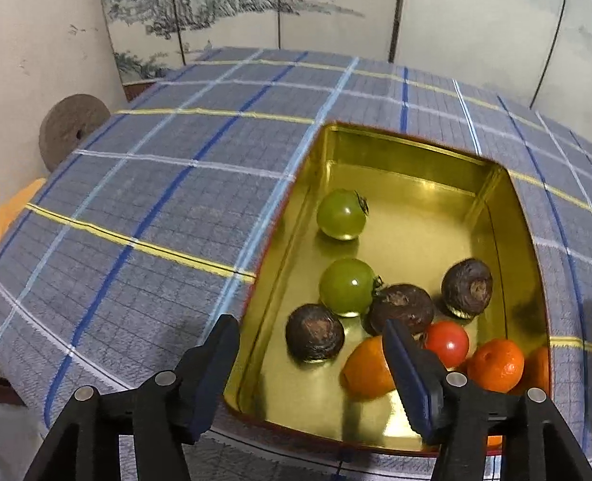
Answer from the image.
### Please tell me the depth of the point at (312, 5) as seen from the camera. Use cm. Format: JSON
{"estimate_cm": 77.9}

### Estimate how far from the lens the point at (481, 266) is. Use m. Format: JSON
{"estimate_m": 0.169}

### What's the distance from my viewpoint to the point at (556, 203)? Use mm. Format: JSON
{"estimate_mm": 255}

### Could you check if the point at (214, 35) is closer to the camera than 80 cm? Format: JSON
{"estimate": false}

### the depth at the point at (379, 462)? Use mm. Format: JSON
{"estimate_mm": 126}

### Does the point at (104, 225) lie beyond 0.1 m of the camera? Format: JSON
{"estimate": true}

